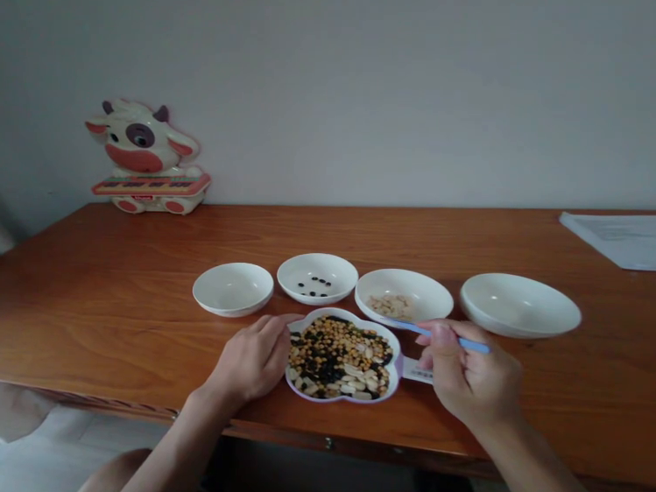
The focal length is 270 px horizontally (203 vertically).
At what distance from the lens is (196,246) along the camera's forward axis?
0.55 metres

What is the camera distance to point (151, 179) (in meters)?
0.63

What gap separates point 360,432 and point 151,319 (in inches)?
13.29

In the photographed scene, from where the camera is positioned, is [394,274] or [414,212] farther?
[414,212]

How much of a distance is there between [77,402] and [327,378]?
34.41 inches

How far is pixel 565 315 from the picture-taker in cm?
37.8

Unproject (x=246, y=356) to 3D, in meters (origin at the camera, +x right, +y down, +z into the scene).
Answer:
(-0.088, 0.159, 0.271)

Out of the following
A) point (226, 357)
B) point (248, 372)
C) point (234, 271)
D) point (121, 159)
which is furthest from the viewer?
point (121, 159)

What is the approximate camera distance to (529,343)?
398 millimetres

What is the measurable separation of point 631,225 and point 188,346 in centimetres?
87.2

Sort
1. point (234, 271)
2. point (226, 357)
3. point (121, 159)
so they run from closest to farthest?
point (226, 357), point (234, 271), point (121, 159)

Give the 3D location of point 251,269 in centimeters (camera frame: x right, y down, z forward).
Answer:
(-11.9, 4.9, 40.6)

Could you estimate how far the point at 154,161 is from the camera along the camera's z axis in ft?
1.90

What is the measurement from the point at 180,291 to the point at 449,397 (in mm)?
405

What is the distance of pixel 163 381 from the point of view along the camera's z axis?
0.925 ft

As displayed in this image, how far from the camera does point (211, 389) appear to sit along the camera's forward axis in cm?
24.8

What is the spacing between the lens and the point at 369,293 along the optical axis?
43.3cm

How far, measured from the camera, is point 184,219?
0.67 meters

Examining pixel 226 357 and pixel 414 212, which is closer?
pixel 226 357

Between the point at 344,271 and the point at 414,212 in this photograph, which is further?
the point at 414,212

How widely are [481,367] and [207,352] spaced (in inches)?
11.89

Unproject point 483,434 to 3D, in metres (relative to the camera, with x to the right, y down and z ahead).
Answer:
(0.127, 0.209, 0.240)

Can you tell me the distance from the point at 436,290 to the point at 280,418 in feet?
0.92
